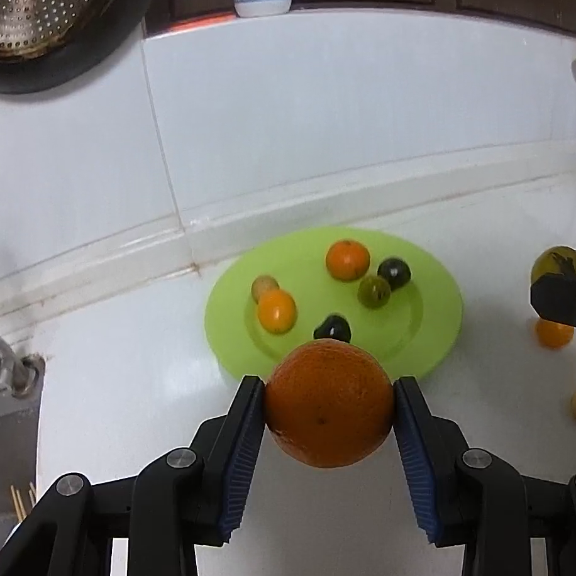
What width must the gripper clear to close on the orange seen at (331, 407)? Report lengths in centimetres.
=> Roughly 3.7 cm.
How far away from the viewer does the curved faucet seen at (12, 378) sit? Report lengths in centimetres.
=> I'd estimate 27.3 cm.
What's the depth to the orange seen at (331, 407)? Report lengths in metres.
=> 0.099 m from the camera.
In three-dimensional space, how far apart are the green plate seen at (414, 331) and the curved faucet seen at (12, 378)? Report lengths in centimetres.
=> approx 37.8 cm
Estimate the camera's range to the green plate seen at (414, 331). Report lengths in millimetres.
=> The green plate seen at (414, 331) sits about 306 mm away.
